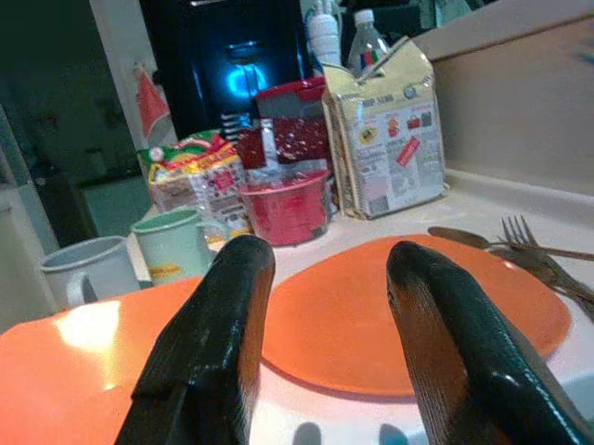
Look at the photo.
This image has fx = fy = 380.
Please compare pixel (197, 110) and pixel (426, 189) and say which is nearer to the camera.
Looks like pixel (426, 189).

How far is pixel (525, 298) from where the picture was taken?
Approximately 0.268 m.

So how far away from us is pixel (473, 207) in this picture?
Roughly 0.503 m from the viewpoint.

